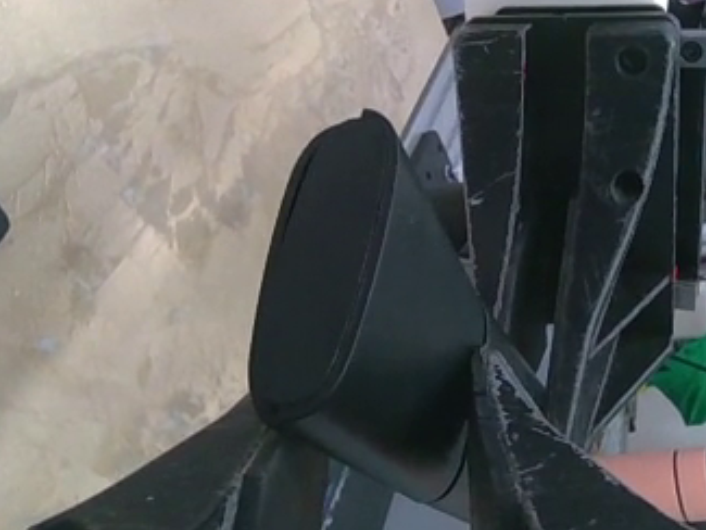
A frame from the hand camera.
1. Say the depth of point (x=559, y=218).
23.5 cm
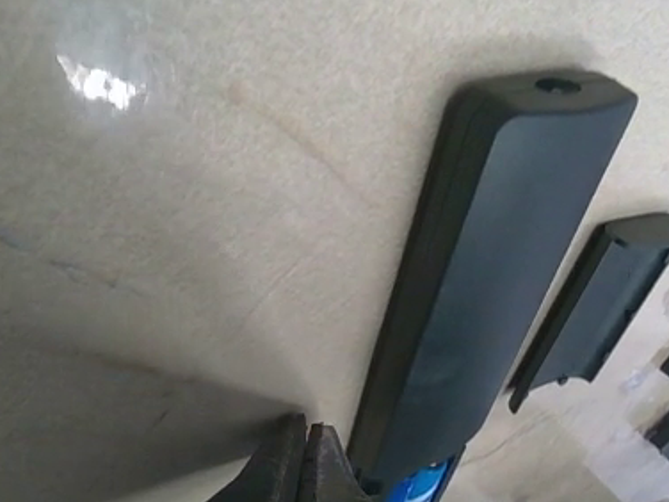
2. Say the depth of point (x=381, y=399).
14.7 cm
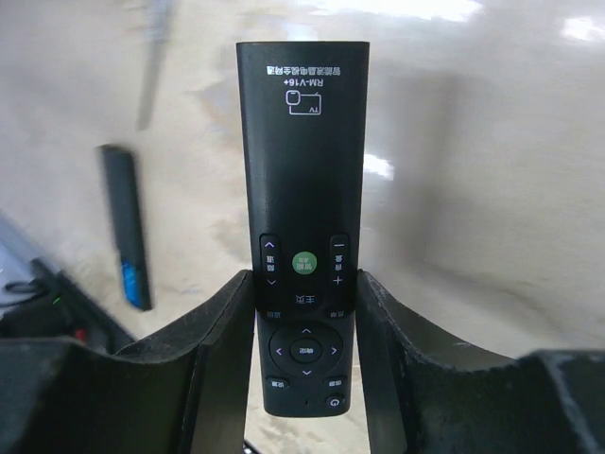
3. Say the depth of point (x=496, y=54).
12.8 cm
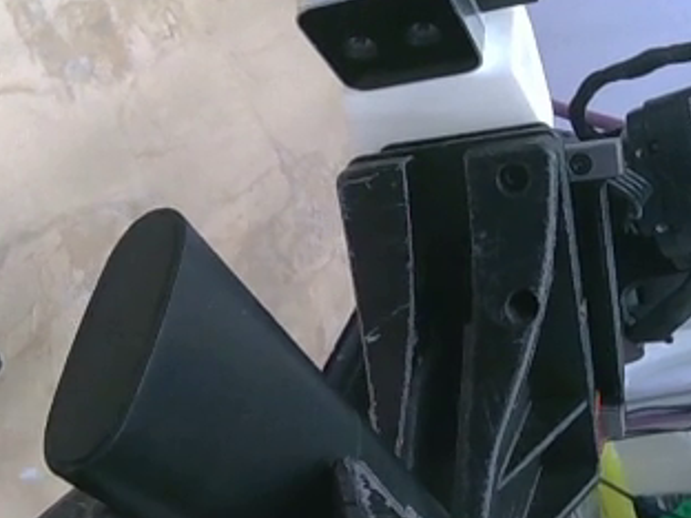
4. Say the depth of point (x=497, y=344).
22.0 cm
